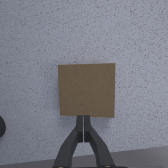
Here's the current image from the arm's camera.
Between the spot at pixel <3, 33> and the box at <87, 89>, the object deeper in the scene is the spot at pixel <3, 33>.
The spot at pixel <160, 24> has a depth from the camera of 0.214 m.
Comparing how far the spot at pixel <79, 137> and the spot at pixel <74, 49> are from the camera, the nearer is the spot at pixel <79, 137>.
The estimated depth of the spot at pixel <74, 22> from the camera is 0.237 m.
The distance between the camera and the spot at pixel <115, 22> comes out to 0.225 m.
The estimated depth of the spot at pixel <16, 10> from the camera is 0.254 m.
A straight line from the spot at pixel <3, 33> to the box at <87, 89> would be 0.288 m long.
